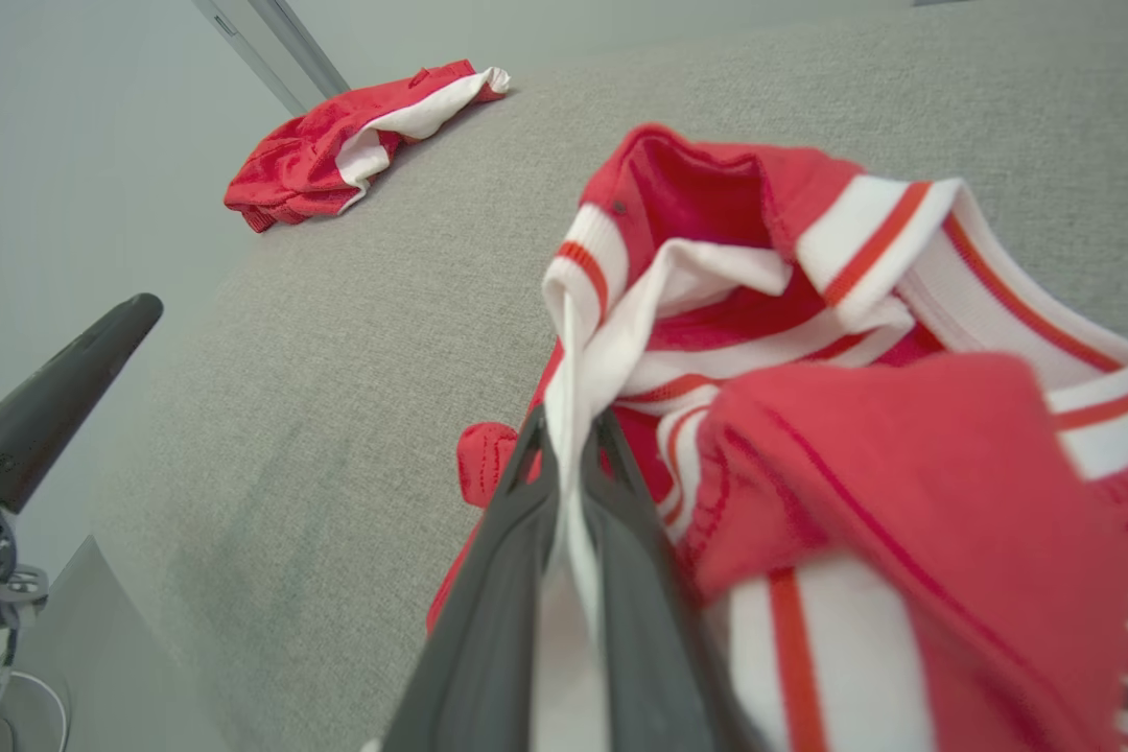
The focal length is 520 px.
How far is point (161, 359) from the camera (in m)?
0.442
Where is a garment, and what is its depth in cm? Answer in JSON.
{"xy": [315, 189], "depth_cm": 39.2}
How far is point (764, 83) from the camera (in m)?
0.270
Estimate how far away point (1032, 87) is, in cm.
19.7
